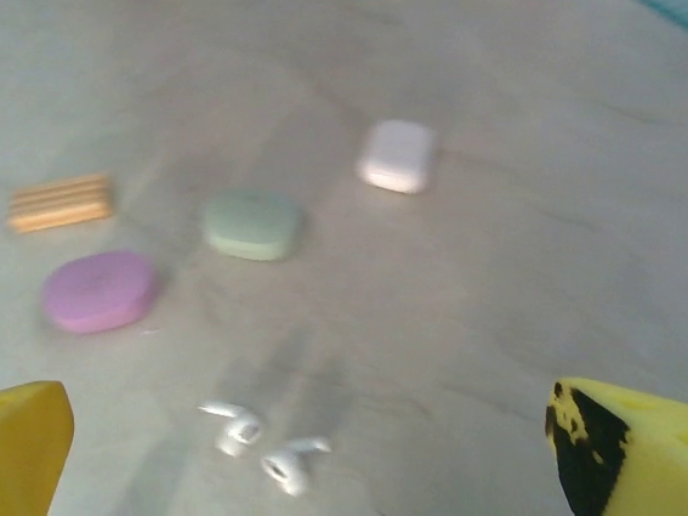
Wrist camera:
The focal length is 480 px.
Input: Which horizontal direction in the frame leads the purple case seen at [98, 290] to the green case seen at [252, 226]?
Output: Right
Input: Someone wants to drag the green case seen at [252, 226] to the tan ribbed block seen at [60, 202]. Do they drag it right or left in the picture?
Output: Left
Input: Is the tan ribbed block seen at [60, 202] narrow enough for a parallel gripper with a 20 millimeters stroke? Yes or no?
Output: No
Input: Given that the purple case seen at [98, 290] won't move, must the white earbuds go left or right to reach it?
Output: Left
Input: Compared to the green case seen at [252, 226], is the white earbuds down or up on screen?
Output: Down
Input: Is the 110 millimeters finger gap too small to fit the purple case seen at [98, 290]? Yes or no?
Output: No
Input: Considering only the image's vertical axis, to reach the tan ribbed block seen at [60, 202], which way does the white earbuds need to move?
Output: Up
